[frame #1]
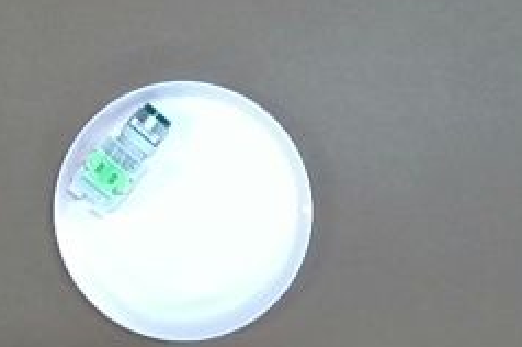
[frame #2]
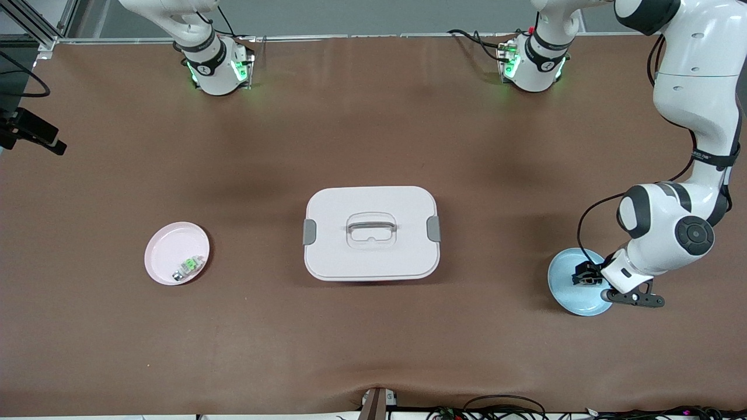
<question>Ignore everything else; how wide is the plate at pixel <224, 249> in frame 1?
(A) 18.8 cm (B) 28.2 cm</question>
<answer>A</answer>
